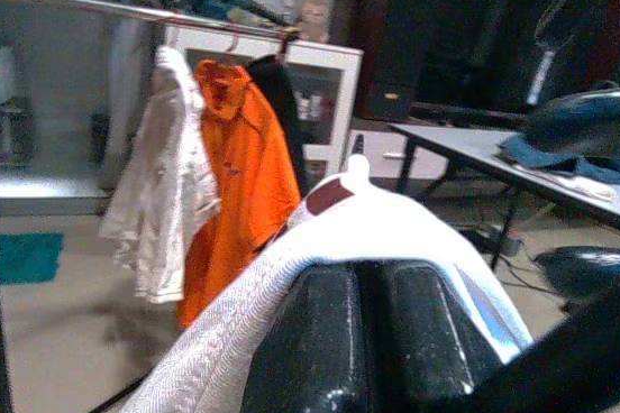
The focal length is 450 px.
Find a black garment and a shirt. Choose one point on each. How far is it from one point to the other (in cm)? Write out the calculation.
Black garment: pixel (269, 74), depth ≈ 100.1 cm
Shirt: pixel (164, 200), depth ≈ 82.9 cm
Difference in the image plane ≈ 32.9 cm
Depth difference = 100.1 - 82.9 = 17.2 cm
Straight-line distance = sqrt(difference in the image plane^2 + depth difference^2) = sqrt(32.9^2 + 17.2^2) = 37.1 cm
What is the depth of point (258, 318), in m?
0.080
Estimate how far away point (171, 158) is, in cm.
83.6
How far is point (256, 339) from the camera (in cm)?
7.9
